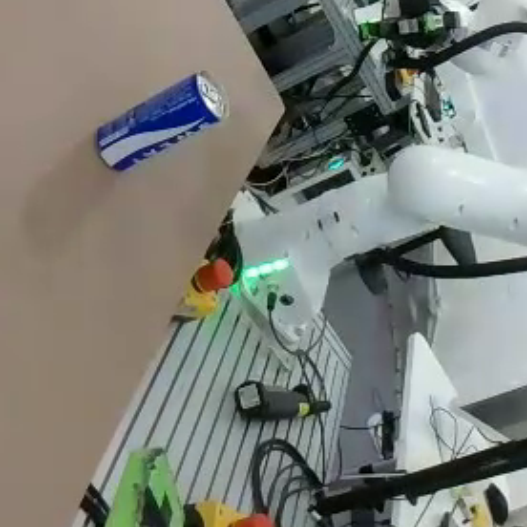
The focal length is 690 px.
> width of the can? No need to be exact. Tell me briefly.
About 2 inches across.
